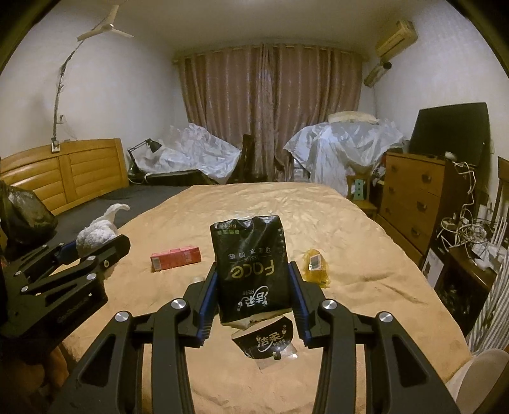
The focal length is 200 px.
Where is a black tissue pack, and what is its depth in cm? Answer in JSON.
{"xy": [250, 267], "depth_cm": 10.2}
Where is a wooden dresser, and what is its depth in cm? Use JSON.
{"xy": [413, 200], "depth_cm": 103.9}
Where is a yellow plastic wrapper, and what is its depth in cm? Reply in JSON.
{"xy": [314, 266], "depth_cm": 38.5}
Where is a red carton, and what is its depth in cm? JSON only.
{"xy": [175, 258], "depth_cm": 44.8}
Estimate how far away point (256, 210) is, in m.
0.89
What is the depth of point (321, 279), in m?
0.38
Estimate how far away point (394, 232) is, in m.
1.30
